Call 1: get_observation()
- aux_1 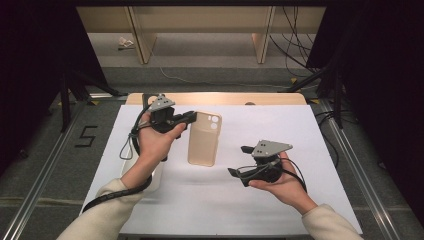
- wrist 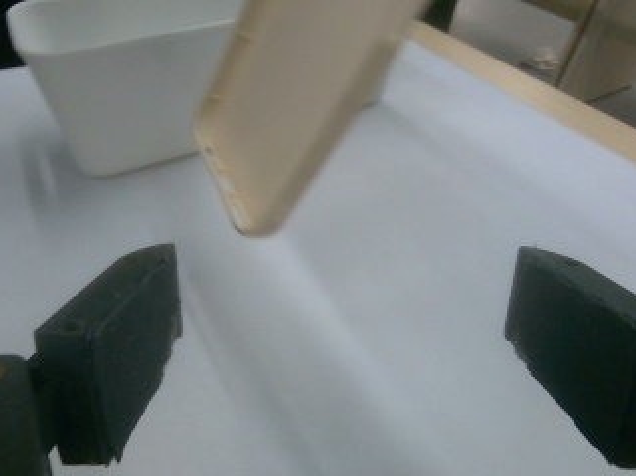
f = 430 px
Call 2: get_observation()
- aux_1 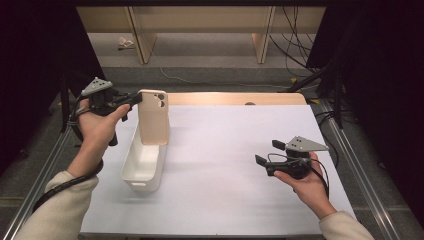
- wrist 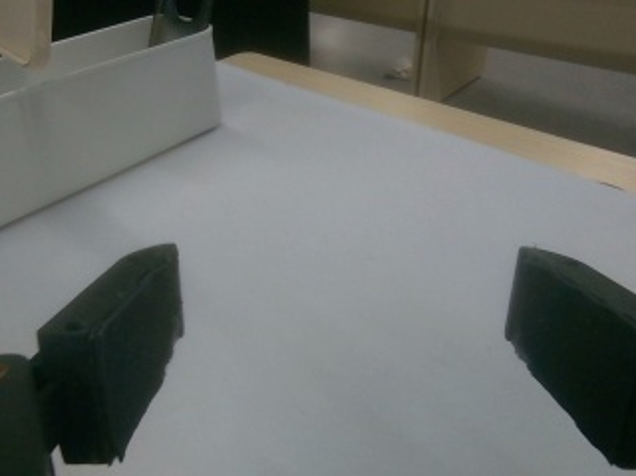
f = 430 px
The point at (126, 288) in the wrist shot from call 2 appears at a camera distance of 0.07 m.
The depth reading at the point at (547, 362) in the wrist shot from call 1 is 0.09 m.
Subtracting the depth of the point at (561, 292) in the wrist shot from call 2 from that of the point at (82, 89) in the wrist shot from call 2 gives 0.24 m.
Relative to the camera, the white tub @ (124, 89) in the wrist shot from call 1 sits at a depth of 0.26 m.
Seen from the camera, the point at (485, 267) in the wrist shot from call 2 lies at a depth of 0.28 m.
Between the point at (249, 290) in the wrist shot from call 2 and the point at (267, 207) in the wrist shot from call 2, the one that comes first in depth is the point at (249, 290) in the wrist shot from call 2.
